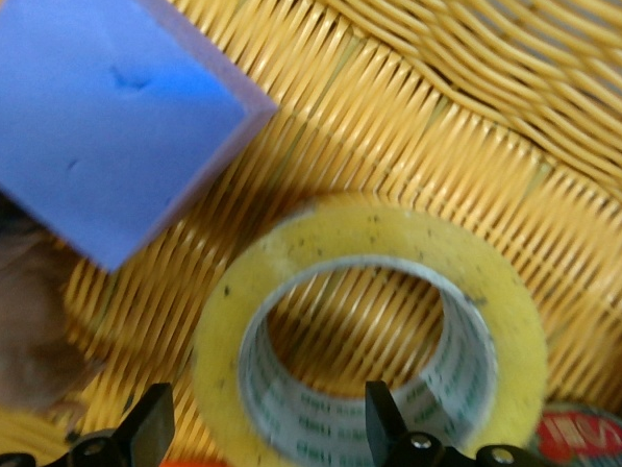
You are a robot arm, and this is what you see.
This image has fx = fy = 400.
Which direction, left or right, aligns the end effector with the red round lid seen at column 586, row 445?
right
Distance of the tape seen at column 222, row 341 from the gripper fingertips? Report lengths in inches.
1.9
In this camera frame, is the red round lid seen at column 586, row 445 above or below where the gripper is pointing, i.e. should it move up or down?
down
